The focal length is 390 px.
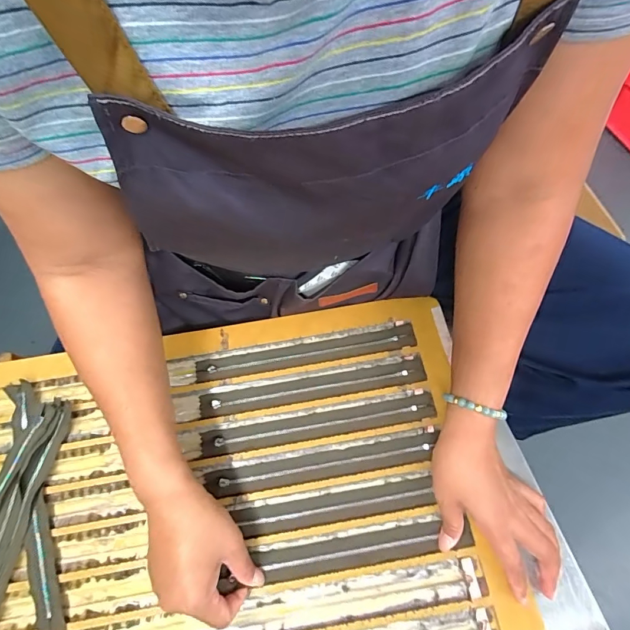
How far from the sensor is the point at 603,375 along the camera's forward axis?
15.49 inches

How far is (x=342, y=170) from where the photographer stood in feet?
0.67

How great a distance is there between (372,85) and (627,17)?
0.14 meters

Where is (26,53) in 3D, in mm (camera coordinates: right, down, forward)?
(-129, -116, 164)

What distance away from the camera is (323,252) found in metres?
0.31

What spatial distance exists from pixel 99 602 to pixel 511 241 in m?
0.51

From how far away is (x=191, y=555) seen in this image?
0.32 m

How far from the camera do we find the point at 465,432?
0.36 metres

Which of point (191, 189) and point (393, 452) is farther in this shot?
point (393, 452)

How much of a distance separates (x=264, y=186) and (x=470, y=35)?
0.12 metres

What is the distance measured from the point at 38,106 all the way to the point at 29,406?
0.37 m

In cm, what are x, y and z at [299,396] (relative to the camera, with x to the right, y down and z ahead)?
(-1.9, 9.3, 44.1)

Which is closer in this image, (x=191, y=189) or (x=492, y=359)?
(x=191, y=189)

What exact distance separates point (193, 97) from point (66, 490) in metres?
0.41

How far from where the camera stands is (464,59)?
190mm

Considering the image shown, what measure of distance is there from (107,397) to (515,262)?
0.36 metres

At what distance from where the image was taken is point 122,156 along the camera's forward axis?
200 millimetres

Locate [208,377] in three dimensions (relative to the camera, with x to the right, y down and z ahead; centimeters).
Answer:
(-12.3, 7.2, 44.0)

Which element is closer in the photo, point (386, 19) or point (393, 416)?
point (386, 19)

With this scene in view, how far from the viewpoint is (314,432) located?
428 millimetres

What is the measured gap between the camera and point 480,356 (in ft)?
1.14

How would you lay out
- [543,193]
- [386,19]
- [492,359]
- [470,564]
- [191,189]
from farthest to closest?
[470,564], [492,359], [543,193], [191,189], [386,19]

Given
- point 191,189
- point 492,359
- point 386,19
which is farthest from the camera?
point 492,359
